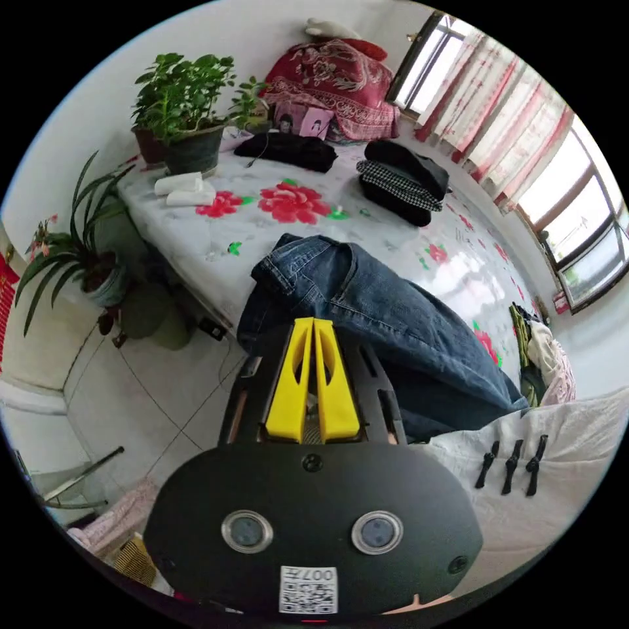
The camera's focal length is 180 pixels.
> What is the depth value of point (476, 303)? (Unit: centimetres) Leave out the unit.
59.1
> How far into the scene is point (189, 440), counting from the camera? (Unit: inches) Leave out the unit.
32.3
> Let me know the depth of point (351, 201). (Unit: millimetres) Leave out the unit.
575
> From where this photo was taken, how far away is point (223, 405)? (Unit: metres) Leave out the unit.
0.955
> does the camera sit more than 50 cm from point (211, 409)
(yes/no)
Yes
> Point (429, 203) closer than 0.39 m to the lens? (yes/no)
No
